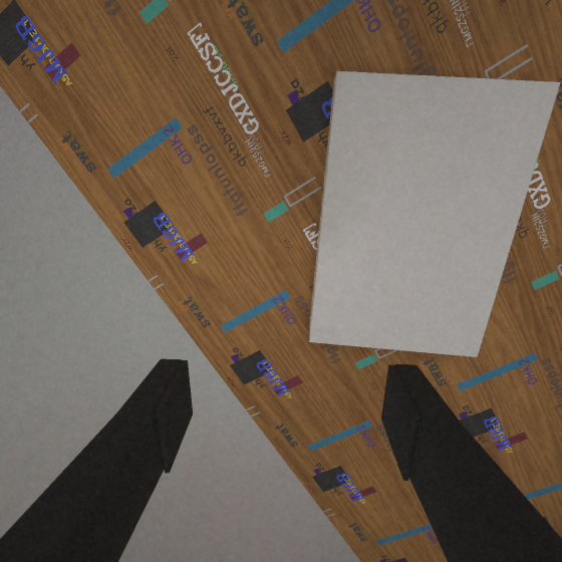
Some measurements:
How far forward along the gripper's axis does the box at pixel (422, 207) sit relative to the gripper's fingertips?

14.5 cm

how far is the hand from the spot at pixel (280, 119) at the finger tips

20.5 cm

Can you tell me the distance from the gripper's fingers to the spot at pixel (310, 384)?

21.5 cm

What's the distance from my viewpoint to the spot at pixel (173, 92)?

24.4 cm

